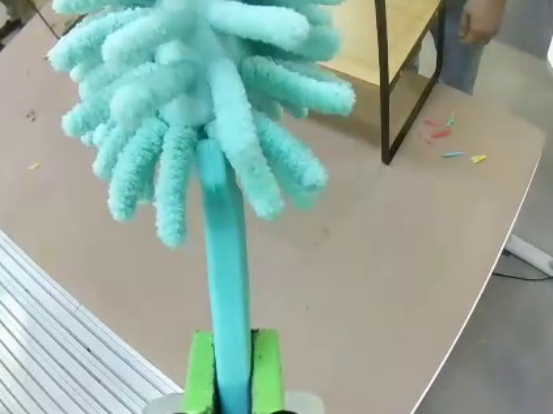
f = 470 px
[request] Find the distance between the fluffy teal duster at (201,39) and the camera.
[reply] Roughly 9.5 cm from the viewpoint.
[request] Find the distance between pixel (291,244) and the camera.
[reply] Roughly 64.7 cm from the viewpoint.
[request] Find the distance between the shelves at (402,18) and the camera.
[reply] Roughly 57.5 cm from the viewpoint.
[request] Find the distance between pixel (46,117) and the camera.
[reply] Roughly 87.5 cm from the viewpoint.
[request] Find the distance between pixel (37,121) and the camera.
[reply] Roughly 87.7 cm from the viewpoint.
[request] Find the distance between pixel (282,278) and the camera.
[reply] Roughly 62.7 cm from the viewpoint.
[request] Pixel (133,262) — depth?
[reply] Looks like 68.4 cm.
